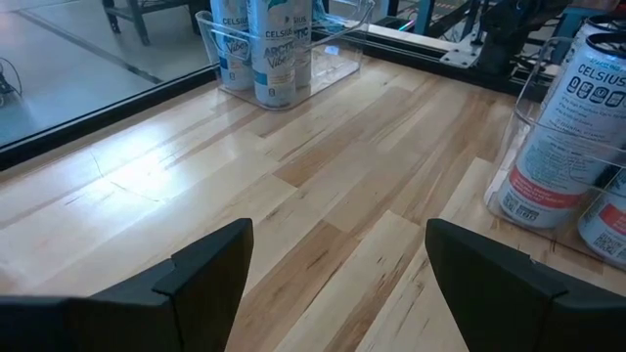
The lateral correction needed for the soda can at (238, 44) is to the left.
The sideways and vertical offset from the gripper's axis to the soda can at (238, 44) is 0.119 m left and 0.081 m up.
